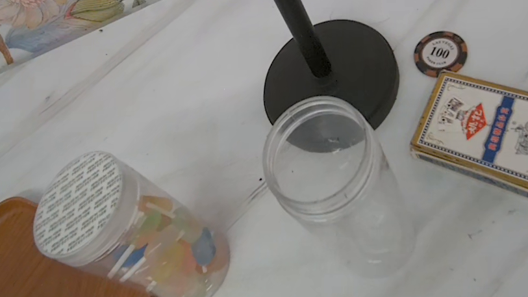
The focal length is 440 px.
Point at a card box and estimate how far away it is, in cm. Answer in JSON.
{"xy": [495, 135], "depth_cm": 27.1}
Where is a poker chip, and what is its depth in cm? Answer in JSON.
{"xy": [441, 51], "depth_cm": 33.5}
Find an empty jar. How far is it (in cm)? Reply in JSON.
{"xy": [339, 189], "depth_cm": 18.3}
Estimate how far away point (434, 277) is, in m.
0.258
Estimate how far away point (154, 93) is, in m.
0.430
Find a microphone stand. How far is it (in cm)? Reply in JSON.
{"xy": [328, 73], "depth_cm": 33.8}
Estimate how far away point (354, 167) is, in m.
0.186
